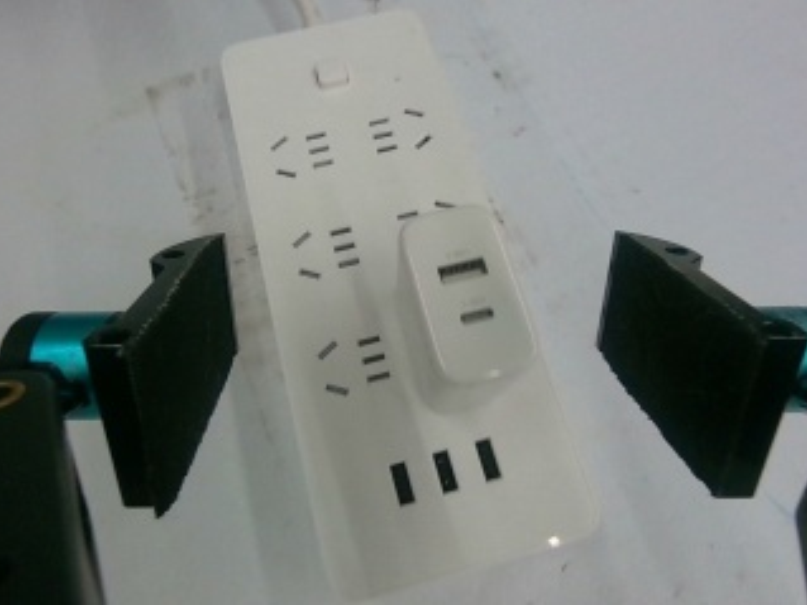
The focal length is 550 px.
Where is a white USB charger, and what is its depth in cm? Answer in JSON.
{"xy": [469, 294], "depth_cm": 13.7}
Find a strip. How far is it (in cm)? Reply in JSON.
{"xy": [345, 163], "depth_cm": 20.7}
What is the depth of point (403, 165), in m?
0.206
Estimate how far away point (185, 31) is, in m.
0.269
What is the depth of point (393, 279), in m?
0.191
